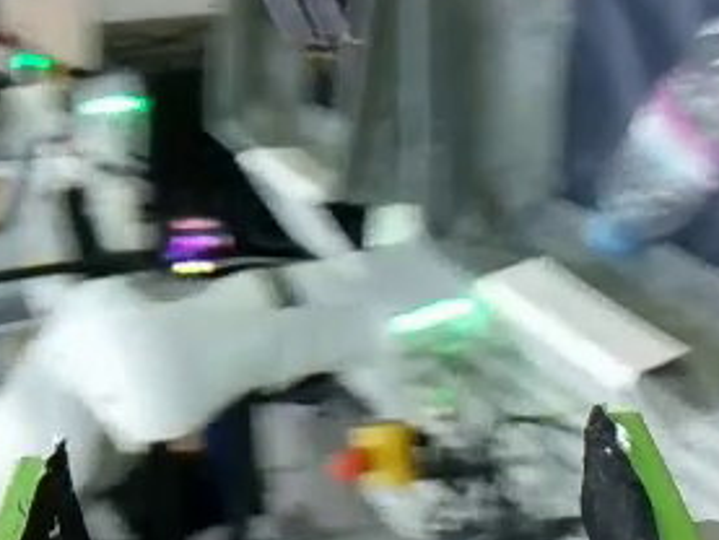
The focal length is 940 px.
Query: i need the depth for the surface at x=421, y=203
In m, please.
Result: I'd say 0.604 m.
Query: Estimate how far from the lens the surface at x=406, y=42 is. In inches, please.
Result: Maybe 24.4 in.
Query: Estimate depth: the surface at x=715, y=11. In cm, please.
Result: 47.0 cm, roughly.
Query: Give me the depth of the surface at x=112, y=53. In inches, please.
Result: 73.0 in from the camera.
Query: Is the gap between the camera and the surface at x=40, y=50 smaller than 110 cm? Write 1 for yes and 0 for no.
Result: 0
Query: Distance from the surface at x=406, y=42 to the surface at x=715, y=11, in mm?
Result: It comes to 219 mm.
